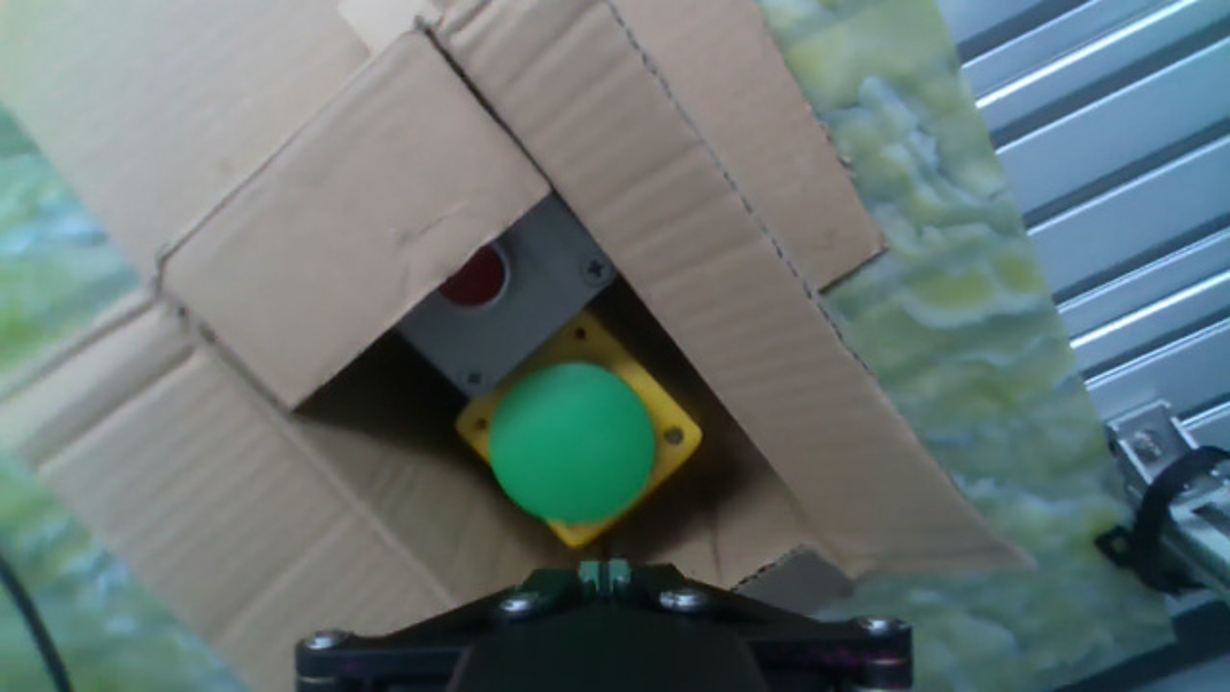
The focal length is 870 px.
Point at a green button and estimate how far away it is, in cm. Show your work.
Position in the image: (573, 443)
Endpoints: (491, 443), (654, 443)
Span in pixels = 654 - 491 = 163 px
Actual span ≈ 5.6 cm
Depth = focal length * actual span / span in pixels = 870 * 5.6 / 163 = 29.9 cm
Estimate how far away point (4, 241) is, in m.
0.375
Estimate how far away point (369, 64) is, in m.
0.215
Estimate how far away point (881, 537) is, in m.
0.235
